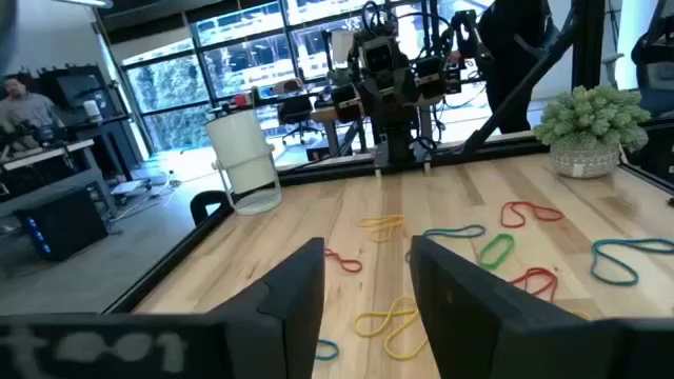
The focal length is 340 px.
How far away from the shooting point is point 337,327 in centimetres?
35.3

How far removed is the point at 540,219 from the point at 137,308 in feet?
1.845

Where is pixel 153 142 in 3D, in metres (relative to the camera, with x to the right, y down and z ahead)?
(-2.538, -0.688, 4.627)

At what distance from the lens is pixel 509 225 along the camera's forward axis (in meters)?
0.469

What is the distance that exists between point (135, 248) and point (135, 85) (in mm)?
2684

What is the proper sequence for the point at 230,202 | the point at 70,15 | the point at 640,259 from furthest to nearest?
the point at 70,15, the point at 230,202, the point at 640,259

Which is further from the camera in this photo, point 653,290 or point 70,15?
point 70,15

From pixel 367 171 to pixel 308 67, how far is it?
142.37 inches

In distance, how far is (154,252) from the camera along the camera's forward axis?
2.644 m

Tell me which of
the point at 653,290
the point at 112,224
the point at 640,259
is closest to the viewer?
the point at 653,290

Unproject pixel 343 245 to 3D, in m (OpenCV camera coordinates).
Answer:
(0.007, 0.078, 0.509)

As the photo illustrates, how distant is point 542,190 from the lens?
1.792 ft

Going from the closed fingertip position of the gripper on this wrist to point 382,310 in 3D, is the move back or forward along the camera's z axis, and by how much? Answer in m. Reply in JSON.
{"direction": "forward", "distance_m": 0.256}

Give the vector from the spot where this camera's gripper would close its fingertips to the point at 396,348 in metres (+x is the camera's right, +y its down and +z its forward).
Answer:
(0.043, 0.125, 0.205)

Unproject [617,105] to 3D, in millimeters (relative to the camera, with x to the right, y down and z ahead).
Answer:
(416, -131, 505)

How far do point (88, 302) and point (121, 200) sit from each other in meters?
1.935

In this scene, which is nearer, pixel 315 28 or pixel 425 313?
pixel 425 313

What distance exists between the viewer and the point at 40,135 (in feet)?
10.643

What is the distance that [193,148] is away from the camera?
4584mm

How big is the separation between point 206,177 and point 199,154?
48.3 centimetres

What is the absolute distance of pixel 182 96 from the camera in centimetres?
437.0

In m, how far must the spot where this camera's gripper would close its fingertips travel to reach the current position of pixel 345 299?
0.302

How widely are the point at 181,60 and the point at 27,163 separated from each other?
6.866 feet

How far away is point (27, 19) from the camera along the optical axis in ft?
11.305

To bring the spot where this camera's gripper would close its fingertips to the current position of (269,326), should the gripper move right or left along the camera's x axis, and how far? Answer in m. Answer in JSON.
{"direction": "left", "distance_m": 0.021}

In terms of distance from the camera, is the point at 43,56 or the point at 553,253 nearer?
the point at 553,253

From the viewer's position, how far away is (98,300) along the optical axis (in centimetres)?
213.4
